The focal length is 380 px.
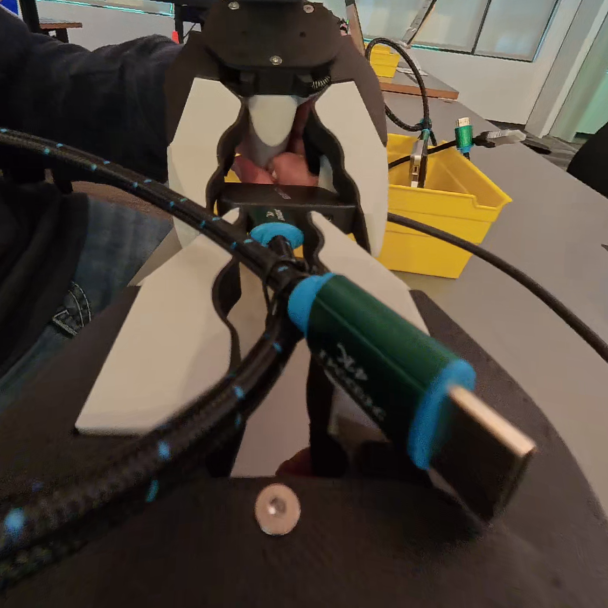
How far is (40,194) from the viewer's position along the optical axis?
35.3 centimetres

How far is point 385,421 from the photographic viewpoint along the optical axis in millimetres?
67

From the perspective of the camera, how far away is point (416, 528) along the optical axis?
5.4cm

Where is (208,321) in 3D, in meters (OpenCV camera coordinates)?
(-0.022, 0.003, 0.084)

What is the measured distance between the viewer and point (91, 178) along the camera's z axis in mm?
393

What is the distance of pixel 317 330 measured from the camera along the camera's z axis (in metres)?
0.071

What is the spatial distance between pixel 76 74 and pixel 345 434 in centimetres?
36.2

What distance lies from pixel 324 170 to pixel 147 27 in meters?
4.603

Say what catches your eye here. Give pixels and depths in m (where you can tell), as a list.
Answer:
- switch (283, 197): 0.165 m
- braided cable (85, 491)

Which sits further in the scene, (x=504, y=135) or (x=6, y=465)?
(x=504, y=135)

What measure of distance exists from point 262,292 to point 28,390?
0.295m

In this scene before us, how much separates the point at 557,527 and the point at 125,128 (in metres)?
0.350

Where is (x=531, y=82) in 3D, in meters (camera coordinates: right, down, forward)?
(2.760, -2.733, 4.456)

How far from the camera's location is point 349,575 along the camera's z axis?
0.050m

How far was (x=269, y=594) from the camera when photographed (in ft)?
0.156

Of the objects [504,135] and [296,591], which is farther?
[504,135]

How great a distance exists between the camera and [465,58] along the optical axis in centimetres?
429.2
